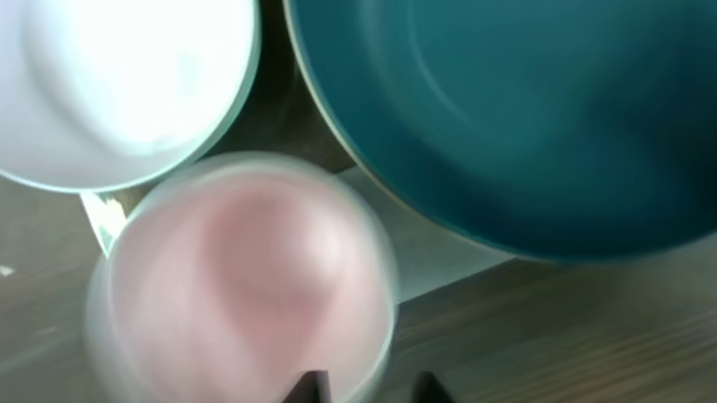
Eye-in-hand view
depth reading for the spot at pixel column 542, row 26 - 21.1 centimeters
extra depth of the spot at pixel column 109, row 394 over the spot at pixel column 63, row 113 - 4.6 centimeters
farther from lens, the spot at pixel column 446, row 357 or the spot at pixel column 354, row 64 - the spot at pixel column 446, row 357
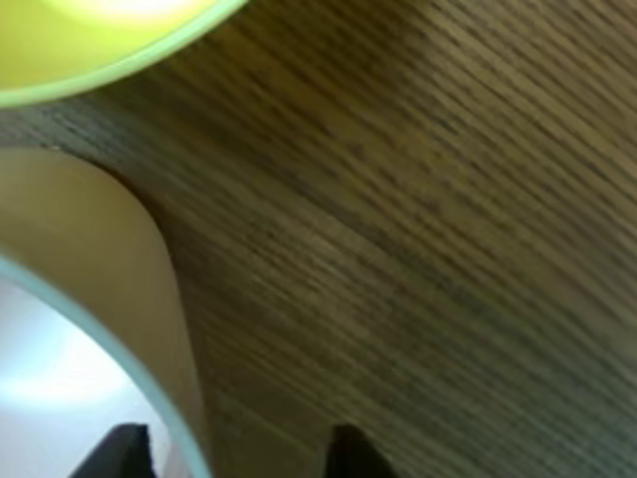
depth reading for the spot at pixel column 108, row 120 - 14.8 centimeters
